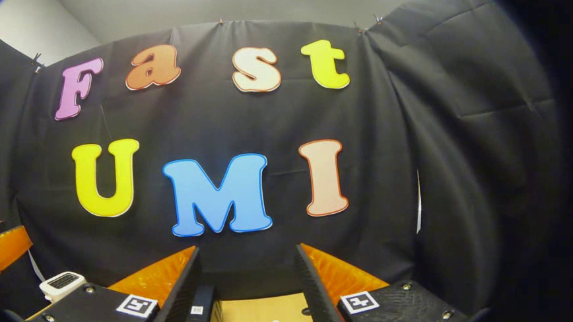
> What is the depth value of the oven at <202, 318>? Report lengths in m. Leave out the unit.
0.337
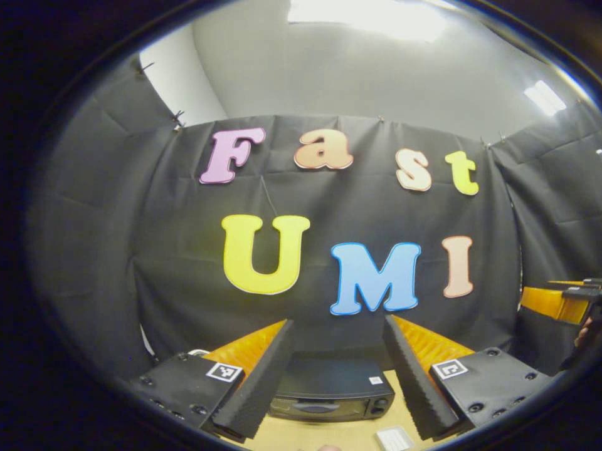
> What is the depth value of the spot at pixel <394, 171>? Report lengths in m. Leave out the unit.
0.537
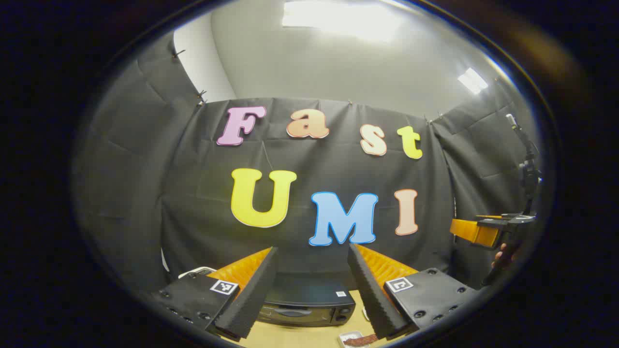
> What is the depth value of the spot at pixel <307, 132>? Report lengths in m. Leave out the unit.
0.915
